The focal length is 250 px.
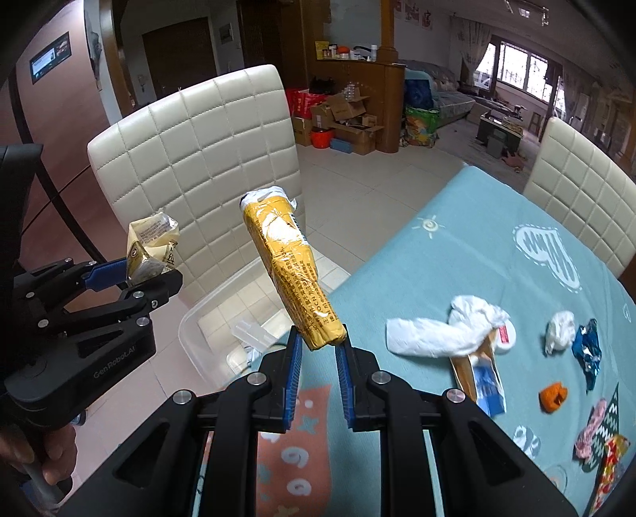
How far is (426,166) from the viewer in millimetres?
1880

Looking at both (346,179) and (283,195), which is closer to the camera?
(283,195)

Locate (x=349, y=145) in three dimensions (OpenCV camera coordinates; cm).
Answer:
(28.8, -112.7, 199.0)

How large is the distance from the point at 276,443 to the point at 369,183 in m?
1.79

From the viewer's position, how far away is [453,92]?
9.894 ft

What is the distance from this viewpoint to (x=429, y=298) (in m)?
0.24

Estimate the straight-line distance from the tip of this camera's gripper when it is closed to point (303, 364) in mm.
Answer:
93

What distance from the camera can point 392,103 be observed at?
166.3 cm

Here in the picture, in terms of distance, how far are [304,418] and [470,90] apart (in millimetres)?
6005

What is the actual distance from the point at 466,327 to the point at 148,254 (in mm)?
244

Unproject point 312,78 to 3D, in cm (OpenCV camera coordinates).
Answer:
(-5.7, -186.9, 185.1)

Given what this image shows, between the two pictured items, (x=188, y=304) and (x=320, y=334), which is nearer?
(x=320, y=334)

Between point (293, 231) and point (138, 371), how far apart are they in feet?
4.35

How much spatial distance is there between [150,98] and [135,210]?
3.72 meters

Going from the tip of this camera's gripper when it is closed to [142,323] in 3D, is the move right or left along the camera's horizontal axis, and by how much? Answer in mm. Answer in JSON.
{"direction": "left", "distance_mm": 81}

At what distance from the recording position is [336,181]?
1747mm

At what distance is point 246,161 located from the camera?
433 mm

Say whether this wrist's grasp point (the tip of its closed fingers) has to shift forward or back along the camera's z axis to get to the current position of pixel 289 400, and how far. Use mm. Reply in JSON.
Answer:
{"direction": "back", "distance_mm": 61}

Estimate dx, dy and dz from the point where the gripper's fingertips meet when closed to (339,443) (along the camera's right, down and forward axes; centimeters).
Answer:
(1.6, 10.4, 3.3)

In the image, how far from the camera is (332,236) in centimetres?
139.8

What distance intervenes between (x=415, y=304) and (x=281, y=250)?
0.599 feet

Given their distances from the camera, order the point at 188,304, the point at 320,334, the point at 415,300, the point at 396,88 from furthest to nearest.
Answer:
1. the point at 396,88
2. the point at 188,304
3. the point at 415,300
4. the point at 320,334

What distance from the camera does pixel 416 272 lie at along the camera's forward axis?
26.2 centimetres

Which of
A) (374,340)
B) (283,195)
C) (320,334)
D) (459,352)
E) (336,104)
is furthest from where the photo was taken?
(336,104)

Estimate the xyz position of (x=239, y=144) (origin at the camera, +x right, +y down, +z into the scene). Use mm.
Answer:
(-150, -238, 403)

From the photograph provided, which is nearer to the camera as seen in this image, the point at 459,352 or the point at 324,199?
the point at 459,352

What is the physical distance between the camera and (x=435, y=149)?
2.12 metres
